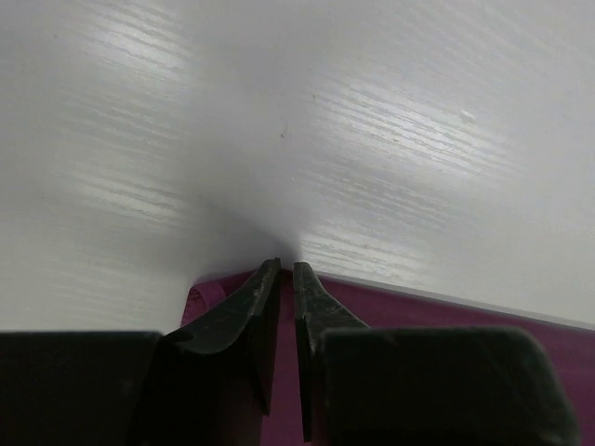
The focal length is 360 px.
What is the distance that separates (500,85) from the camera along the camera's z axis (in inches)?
5.39

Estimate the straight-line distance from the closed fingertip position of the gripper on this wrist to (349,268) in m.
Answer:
0.030

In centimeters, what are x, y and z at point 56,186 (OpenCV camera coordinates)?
(-8.6, -1.5, 12.7)

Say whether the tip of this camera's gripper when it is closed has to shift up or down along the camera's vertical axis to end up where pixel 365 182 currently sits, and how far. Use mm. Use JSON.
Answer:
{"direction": "up", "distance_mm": 34}

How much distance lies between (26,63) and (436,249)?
0.167 m

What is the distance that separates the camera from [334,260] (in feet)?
0.521

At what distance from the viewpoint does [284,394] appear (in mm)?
175

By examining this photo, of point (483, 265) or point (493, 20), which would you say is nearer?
point (493, 20)

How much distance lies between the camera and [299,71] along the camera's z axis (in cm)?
12.4

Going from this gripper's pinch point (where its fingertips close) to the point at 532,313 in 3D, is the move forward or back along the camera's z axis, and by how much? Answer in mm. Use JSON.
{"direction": "forward", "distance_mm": 44}

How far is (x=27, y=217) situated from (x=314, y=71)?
0.379ft

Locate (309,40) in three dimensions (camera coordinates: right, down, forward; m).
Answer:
(0.003, -0.063, 0.121)

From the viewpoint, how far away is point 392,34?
12.4 centimetres

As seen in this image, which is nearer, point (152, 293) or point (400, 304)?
point (152, 293)

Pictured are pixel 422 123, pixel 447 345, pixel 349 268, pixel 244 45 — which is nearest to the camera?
pixel 447 345

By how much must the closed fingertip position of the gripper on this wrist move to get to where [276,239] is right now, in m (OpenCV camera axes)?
(-0.004, -0.012, 0.001)

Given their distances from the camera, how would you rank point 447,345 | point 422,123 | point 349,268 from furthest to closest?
1. point 349,268
2. point 422,123
3. point 447,345

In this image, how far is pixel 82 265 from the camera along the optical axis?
0.141m

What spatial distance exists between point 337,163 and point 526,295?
0.422 feet

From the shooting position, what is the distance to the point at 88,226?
0.135 meters

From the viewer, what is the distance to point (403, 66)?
0.129 meters

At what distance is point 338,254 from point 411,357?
0.409 feet

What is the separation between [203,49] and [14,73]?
58 mm

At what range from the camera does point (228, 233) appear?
0.478 ft

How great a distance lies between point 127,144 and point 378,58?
9.2 cm

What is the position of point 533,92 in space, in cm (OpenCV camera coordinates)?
(9.1, -5.3, 14.0)

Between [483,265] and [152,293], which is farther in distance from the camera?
[483,265]
